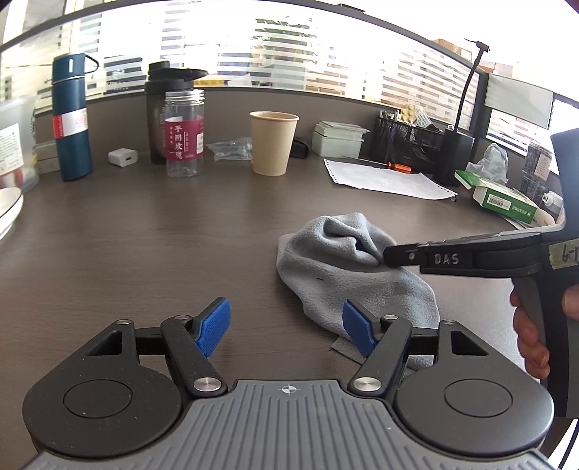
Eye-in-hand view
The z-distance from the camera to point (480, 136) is 661 millimeters.
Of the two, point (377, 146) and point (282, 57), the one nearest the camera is point (282, 57).
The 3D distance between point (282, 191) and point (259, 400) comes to 336 millimeters.
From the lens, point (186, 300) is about 187 millimeters away.
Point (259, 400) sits 54 millimeters from the camera.
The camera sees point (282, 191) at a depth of 373 millimeters.
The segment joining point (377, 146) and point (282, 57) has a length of 288 millimeters.
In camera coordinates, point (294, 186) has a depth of 391 millimeters.
